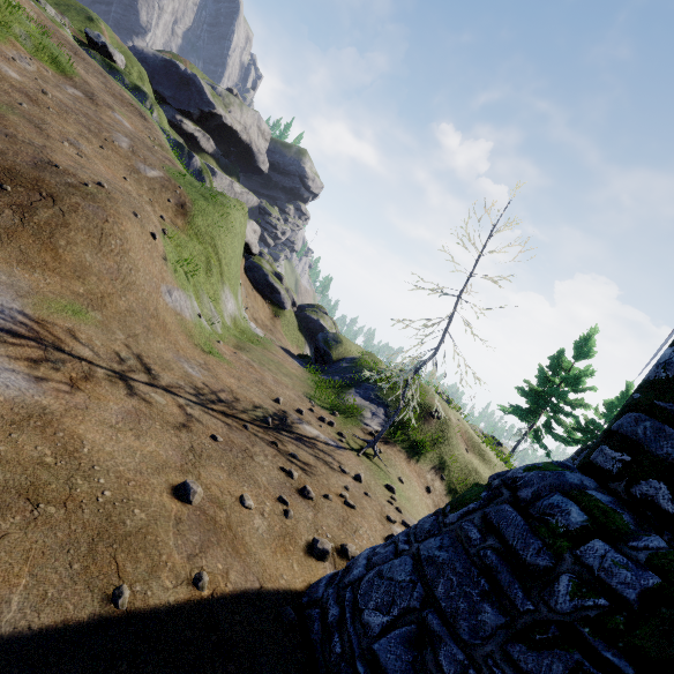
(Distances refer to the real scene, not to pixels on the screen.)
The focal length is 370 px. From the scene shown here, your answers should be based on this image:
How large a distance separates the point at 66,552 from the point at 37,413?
188cm

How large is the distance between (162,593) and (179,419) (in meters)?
3.57

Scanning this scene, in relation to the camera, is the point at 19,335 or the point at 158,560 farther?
the point at 19,335

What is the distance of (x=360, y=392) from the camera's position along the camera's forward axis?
17.6 meters

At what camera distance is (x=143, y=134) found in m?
24.4

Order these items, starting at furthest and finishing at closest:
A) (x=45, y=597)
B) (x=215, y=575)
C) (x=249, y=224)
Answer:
(x=249, y=224)
(x=215, y=575)
(x=45, y=597)

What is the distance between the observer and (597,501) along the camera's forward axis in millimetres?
3563

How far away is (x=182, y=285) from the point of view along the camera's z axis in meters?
13.4

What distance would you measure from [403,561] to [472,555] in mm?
731

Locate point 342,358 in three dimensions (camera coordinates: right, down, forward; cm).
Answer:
(29, 147, 2587)

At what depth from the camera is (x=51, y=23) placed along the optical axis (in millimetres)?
29036

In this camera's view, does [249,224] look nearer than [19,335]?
No

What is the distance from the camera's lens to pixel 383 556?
4.17 meters

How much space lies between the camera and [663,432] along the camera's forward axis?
373cm

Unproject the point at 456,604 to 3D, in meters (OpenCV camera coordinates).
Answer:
(1.05, 2.37, 3.35)

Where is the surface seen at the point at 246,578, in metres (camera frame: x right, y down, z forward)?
(-0.98, 2.58, 3.95)

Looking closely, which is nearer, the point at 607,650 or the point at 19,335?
the point at 607,650

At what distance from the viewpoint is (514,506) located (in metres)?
3.81

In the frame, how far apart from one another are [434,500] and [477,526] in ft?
33.9

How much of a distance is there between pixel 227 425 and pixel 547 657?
237 inches

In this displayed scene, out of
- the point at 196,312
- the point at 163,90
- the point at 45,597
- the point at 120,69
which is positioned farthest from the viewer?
the point at 163,90

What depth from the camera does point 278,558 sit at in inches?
189

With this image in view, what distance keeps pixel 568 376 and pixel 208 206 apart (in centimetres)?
2645
